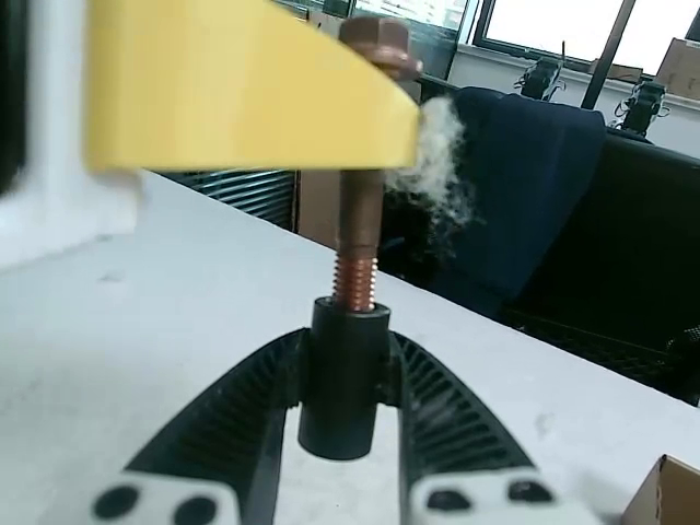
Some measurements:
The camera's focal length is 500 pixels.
the depth at the black cylindrical sleeve at (342, 421)? Measure in cm.
12.2 centimeters
How far is the black cylindrical sleeve at (342, 421) to the point at (212, 433)? Measure in cm.
4.0 centimeters
Depth order question: does the point at (212, 433) come after the point at (398, 362) going away from the camera? True or false?
False
